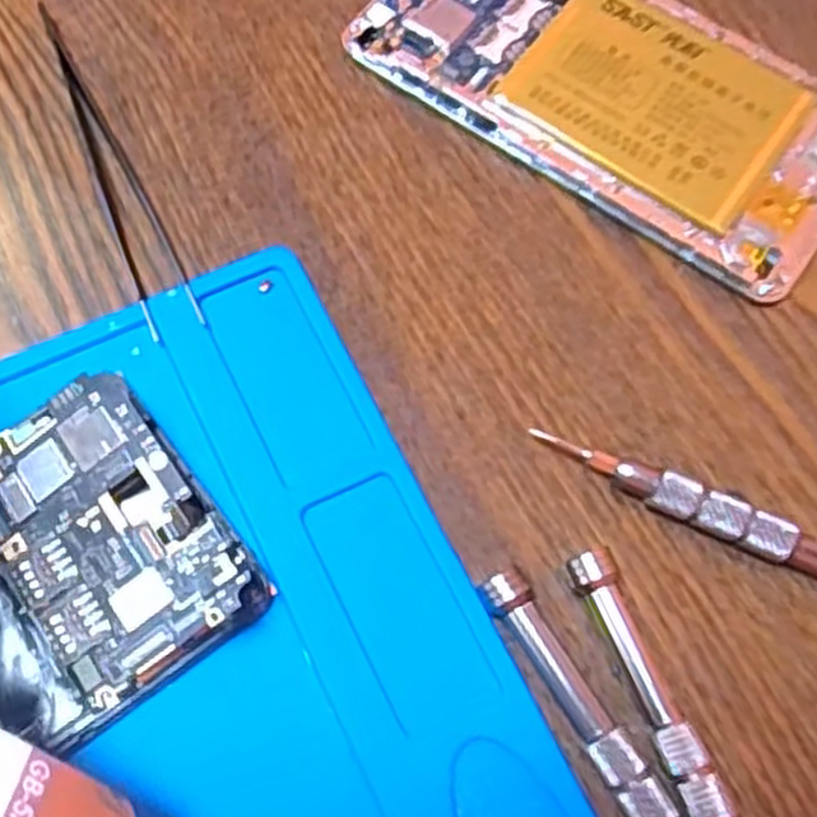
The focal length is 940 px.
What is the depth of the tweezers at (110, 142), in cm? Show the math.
Edges: (42, 9), (207, 328)
Real span parallel to the image plane: about 10.2 cm
Apparent span = sqrt((207 - 42)^2 + (328 - 9)^2) = 359 px
Depth = focal length * real span / apparent span = 940 * 10.2 / 359 = 26.7 cm
